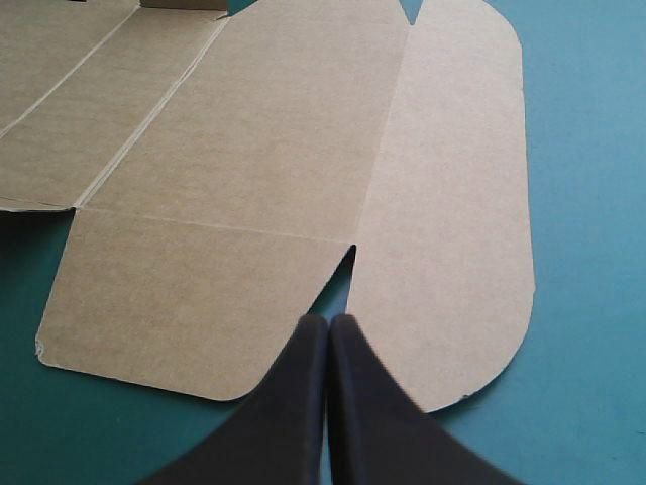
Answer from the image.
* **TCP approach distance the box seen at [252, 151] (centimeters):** 24.9
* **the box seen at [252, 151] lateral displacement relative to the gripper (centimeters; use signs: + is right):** -5.2
